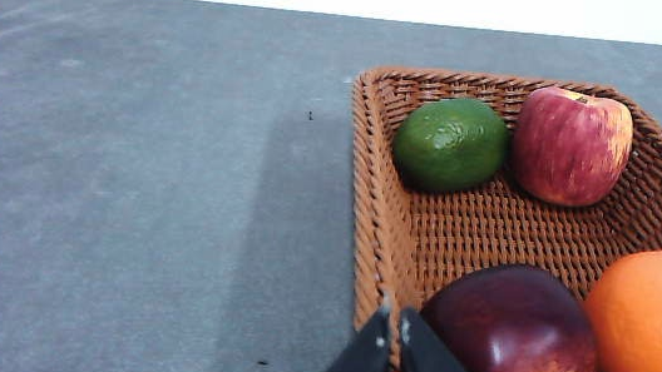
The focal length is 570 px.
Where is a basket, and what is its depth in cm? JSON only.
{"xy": [418, 239], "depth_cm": 32.3}
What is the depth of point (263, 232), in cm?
33.2
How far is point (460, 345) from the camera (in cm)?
19.6
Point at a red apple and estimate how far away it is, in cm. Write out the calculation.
Location: (572, 140)
Opposite edges: (513, 136), (627, 160)
Apparent size = sqrt((627 - 513)**2 + (160 - 136)**2) = 116 px
Physical size ~ 6.8 cm
Depth = focal length * physical size / apparent size = 570 * 6.8 / 116 = 33.4 cm
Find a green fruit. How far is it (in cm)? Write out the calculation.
Location: (451, 140)
Opposite edges: (394, 144), (507, 144)
Apparent size = 507 - 394 = 113 px
Physical size ~ 7.1 cm
Depth = focal length * physical size / apparent size = 570 * 7.1 / 113 = 35.8 cm
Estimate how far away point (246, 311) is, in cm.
28.0
